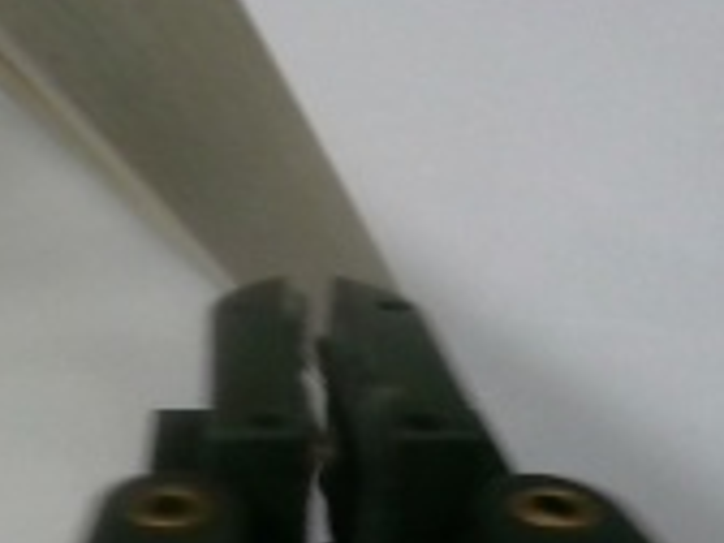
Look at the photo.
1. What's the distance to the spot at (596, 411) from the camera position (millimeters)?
165 mm
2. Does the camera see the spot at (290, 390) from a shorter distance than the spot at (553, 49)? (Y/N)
Y
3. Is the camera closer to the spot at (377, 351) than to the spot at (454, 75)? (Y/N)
Y
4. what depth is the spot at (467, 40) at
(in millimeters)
231 mm
